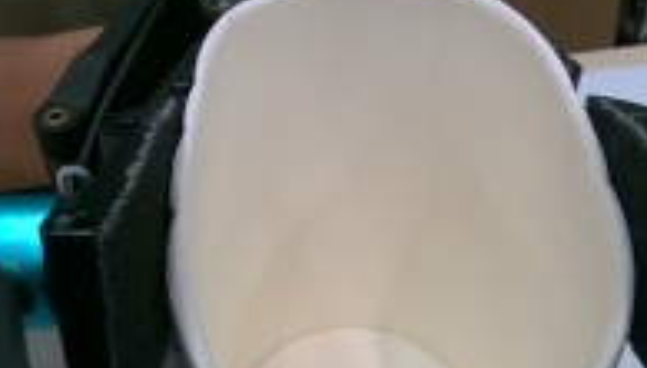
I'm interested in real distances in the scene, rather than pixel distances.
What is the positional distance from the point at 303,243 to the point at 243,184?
28mm

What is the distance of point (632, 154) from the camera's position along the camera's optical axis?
3.62 inches

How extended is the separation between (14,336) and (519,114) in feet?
0.26

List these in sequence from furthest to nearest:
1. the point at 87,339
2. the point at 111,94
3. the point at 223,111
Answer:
the point at 111,94, the point at 223,111, the point at 87,339

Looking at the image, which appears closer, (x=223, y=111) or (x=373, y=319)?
(x=223, y=111)

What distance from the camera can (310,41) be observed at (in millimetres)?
115

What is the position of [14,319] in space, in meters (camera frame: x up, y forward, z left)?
(-0.013, 0.067, 0.029)

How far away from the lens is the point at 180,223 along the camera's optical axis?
92 millimetres

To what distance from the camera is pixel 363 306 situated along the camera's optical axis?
0.512 feet

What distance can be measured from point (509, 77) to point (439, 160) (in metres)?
0.03

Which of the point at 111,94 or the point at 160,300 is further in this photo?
the point at 111,94

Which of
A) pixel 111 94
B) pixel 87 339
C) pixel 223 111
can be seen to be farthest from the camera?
pixel 111 94

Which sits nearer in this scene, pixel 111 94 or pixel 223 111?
pixel 223 111

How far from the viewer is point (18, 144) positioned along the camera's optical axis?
33.7 cm

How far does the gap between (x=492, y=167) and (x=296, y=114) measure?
1.35 inches

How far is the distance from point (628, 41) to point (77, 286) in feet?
7.48

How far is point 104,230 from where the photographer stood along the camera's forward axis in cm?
7.3

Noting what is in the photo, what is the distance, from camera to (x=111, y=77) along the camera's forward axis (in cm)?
15.0

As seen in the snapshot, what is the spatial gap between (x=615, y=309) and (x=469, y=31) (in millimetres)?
50

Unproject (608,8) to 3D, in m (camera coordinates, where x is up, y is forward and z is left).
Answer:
(0.492, 2.014, -0.799)

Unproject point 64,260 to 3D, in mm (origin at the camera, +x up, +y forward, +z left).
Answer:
(-8, 73, 26)

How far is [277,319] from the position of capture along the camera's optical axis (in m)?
0.15

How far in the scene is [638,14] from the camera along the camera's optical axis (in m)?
2.06
